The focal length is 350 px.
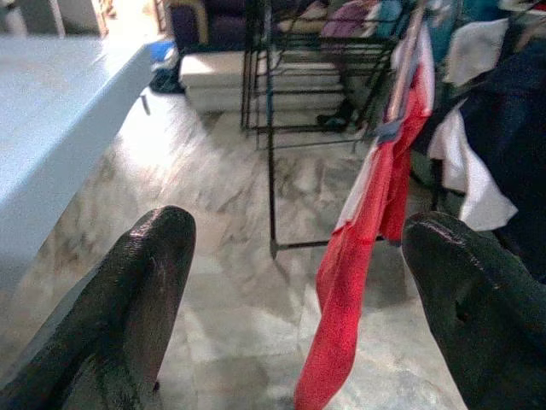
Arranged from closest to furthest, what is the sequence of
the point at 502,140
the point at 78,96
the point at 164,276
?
1. the point at 164,276
2. the point at 78,96
3. the point at 502,140

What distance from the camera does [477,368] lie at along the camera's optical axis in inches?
2.68

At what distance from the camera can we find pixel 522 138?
18.88 inches

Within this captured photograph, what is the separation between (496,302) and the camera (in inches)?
2.47

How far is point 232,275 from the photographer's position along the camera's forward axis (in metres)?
1.02

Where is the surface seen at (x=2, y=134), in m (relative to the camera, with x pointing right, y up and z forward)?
(-0.196, 0.051, 0.247)

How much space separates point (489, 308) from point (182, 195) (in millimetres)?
1304

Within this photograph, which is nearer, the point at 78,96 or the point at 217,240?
the point at 78,96

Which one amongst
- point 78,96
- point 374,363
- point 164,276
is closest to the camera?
point 164,276

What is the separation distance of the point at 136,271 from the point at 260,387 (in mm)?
817

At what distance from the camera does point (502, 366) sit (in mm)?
62

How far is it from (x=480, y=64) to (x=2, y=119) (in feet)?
2.18

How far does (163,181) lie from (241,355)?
2.571 feet

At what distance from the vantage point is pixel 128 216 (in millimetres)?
1177

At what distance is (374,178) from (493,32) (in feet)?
1.42

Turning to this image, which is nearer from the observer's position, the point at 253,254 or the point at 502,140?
the point at 502,140

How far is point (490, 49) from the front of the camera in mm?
569

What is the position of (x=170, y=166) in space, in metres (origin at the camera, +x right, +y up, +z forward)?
(-0.446, 0.163, 1.448)

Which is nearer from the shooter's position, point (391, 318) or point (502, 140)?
point (502, 140)

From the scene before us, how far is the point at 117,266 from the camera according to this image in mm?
66

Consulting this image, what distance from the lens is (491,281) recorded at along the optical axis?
6.5 centimetres

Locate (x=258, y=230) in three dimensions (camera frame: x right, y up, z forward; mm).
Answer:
(-61, -85, 1187)

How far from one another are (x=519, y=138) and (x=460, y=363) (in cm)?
52.2
